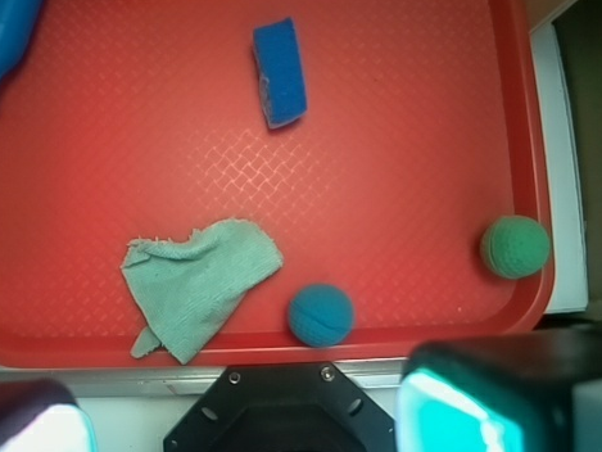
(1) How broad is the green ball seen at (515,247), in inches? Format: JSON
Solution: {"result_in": 1.8}
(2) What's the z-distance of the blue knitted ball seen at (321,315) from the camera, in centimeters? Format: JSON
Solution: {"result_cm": 26.5}
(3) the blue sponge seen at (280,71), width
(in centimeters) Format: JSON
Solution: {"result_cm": 2.9}
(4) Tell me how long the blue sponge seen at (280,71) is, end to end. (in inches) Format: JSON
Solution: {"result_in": 2.7}
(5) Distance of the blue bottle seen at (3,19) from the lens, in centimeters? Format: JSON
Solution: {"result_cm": 27.0}
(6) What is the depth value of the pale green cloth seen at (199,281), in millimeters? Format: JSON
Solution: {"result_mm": 266}
